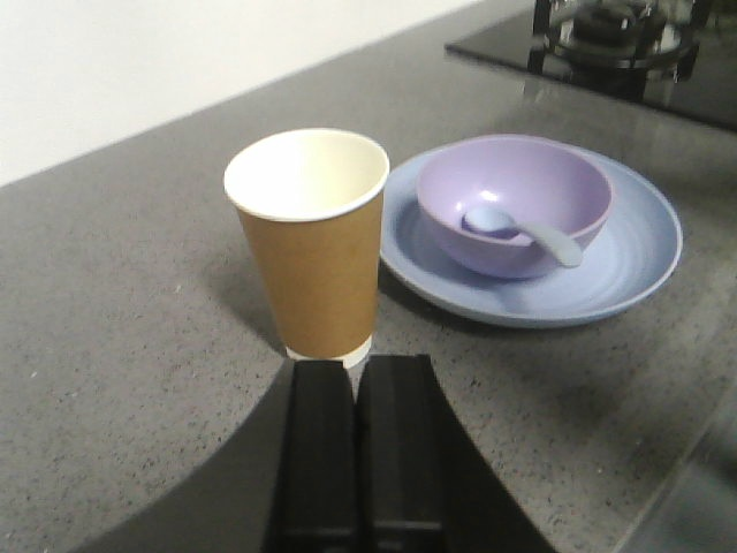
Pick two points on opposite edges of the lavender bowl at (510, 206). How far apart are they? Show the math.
Real size ≈ 12.5 cm
Opposite edges: (420, 206), (610, 206)
Size in the image = 610 - 420 = 190 px
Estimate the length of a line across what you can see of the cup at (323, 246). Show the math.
Real size ≈ 7.0 cm
Opposite edges: (248, 239), (377, 251)
Size in the image = √((377 - 248)² + (251 - 239)²) = 130 px
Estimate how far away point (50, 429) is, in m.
0.342
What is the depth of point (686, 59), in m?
0.663
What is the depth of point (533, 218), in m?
0.451
